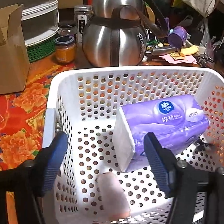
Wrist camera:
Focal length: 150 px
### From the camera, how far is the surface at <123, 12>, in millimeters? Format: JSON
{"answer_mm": 244}

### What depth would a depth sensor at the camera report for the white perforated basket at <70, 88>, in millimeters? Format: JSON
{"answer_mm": 207}

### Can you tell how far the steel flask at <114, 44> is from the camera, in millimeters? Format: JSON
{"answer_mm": 285}

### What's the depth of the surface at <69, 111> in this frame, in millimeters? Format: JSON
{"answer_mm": 229}

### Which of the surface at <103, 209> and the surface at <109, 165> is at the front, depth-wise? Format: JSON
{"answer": "surface at <103, 209>"}

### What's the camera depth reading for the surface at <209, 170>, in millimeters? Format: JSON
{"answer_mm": 227}

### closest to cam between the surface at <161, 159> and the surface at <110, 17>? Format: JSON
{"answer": "surface at <161, 159>"}

